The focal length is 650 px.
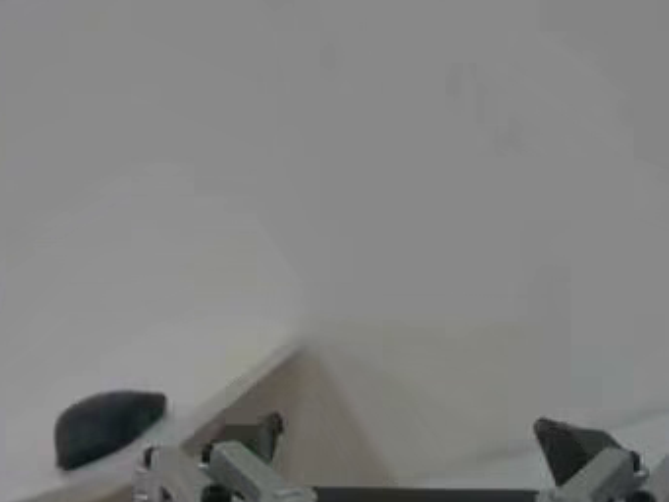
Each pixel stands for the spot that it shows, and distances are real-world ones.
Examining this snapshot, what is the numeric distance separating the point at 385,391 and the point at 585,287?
246 millimetres

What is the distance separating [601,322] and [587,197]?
12.8cm

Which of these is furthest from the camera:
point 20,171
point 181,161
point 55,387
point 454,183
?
point 55,387

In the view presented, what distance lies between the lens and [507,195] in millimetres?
627

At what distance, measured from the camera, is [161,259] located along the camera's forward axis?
0.762 m

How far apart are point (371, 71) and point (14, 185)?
454 mm

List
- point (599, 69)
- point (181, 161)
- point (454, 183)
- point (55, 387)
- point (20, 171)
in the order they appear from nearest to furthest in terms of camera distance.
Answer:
1. point (599, 69)
2. point (454, 183)
3. point (181, 161)
4. point (20, 171)
5. point (55, 387)

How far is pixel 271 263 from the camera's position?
72.2cm

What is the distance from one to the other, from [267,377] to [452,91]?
15.17 inches

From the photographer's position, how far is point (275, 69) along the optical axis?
2.185 feet

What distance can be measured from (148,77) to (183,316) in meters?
0.271

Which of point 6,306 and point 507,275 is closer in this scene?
point 507,275

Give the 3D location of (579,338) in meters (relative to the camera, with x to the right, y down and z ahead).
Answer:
(0.250, 0.089, 0.638)

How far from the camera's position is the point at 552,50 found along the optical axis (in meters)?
0.585

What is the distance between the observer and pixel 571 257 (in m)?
0.622

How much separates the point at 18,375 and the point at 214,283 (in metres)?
0.326

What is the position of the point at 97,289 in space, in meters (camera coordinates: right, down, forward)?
(-0.284, 0.047, 0.800)

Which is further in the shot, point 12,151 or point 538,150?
point 12,151

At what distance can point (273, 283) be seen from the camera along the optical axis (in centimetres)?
72.7

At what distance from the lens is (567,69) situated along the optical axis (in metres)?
0.584

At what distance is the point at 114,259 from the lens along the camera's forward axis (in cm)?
78.1

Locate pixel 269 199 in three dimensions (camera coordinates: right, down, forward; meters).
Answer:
(-0.068, -0.055, 0.703)

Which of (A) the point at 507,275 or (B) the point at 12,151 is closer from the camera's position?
(A) the point at 507,275
